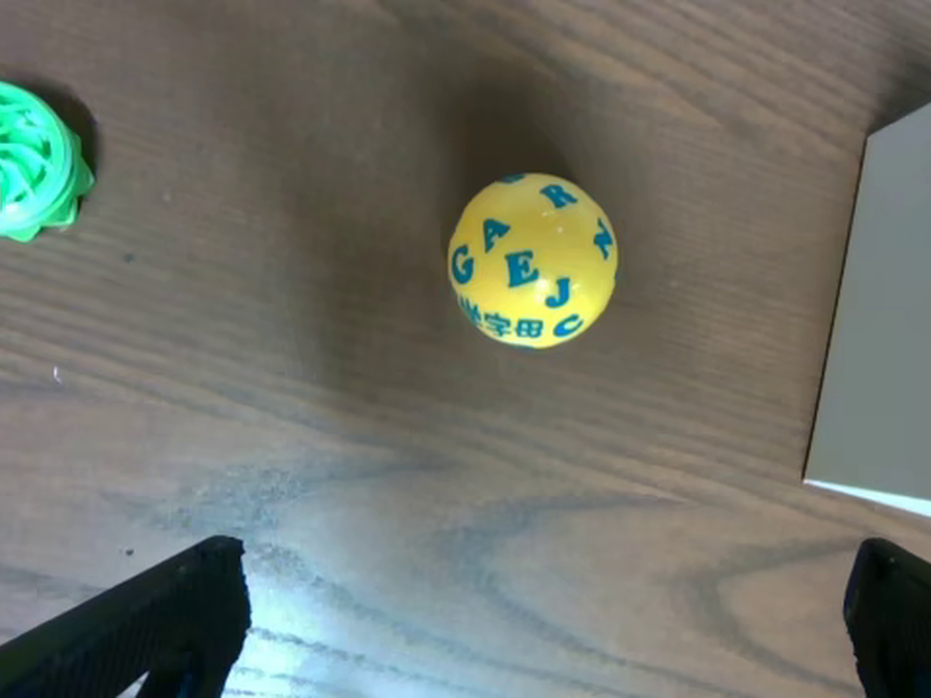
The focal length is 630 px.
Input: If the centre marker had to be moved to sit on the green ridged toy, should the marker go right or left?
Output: left
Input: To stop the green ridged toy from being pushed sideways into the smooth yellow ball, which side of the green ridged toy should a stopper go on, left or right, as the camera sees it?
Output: right
